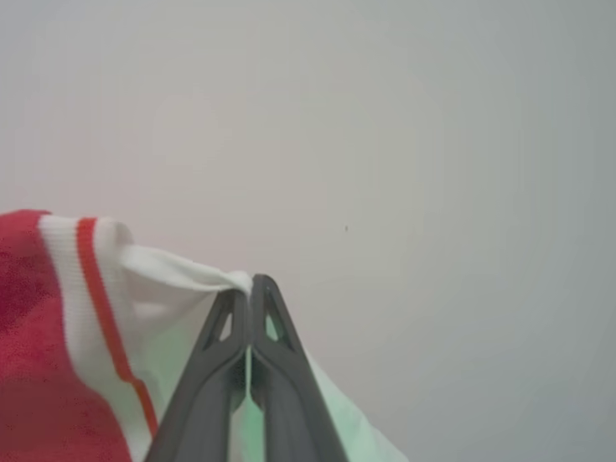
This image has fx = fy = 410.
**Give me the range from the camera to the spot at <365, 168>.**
around 26.0 centimeters

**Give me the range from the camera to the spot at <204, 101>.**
around 24.1 centimeters

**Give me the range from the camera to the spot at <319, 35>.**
around 24.8 centimeters

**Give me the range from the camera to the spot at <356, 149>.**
around 25.8 centimeters

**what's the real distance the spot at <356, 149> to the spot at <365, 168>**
around 1.3 centimeters

